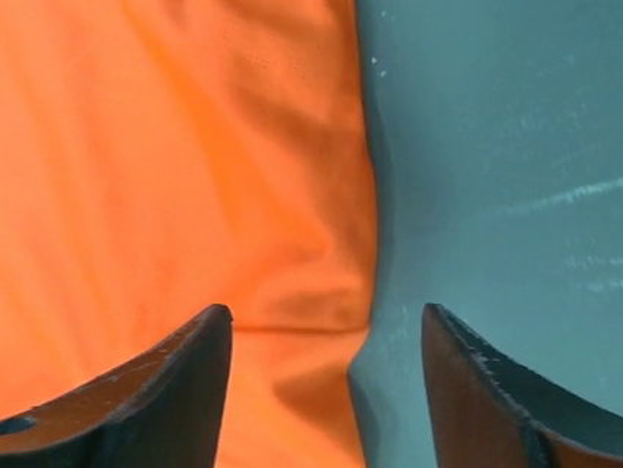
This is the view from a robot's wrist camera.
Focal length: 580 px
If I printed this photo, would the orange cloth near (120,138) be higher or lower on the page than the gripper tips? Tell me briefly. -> The orange cloth near (120,138) is higher in the photo.
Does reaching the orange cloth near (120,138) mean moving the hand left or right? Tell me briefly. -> Confirmed: left.
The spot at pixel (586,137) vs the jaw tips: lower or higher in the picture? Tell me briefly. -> The spot at pixel (586,137) is higher in the picture.
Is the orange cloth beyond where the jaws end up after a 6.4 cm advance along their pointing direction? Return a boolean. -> true
